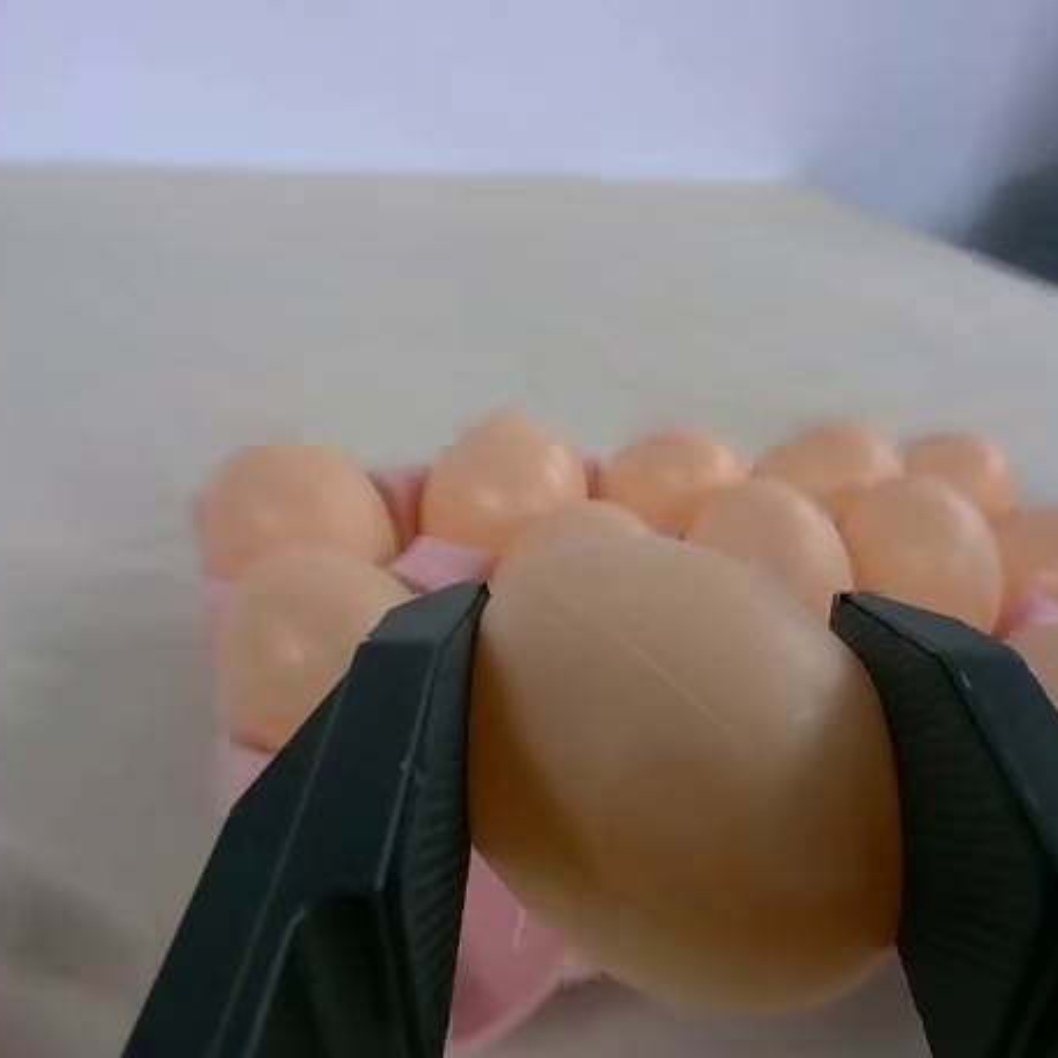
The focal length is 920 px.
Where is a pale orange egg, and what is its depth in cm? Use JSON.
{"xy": [922, 546], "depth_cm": 19.5}
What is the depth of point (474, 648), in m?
0.091
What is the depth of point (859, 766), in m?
0.081
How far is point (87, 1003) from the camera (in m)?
0.138
